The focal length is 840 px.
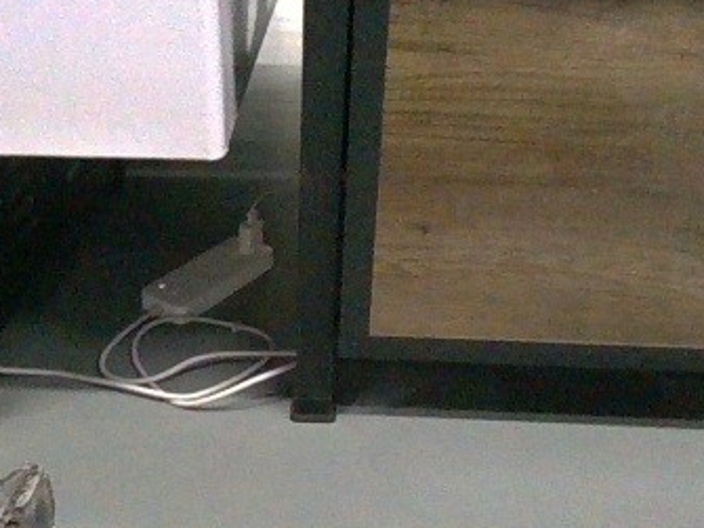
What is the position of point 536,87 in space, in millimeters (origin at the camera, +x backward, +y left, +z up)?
(-785, -167, 159)

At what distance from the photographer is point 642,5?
30.05 inches

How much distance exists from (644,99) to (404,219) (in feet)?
0.81

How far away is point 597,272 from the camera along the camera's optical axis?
877mm

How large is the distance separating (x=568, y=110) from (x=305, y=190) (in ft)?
0.85

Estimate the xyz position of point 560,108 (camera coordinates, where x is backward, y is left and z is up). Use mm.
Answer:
(-801, -192, 143)

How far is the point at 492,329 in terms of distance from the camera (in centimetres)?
92.8

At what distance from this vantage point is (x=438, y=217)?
83.9cm

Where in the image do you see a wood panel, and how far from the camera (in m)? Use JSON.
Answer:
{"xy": [646, 125], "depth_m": 0.799}

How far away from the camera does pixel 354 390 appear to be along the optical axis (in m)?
1.00

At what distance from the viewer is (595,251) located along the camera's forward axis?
0.86m

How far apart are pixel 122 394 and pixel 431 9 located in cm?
55.8

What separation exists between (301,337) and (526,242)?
259mm

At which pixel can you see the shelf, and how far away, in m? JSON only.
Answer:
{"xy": [328, 125], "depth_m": 0.800}

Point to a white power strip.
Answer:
(206, 282)

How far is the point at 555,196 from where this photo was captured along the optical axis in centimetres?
83.2

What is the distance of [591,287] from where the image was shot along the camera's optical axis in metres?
0.89
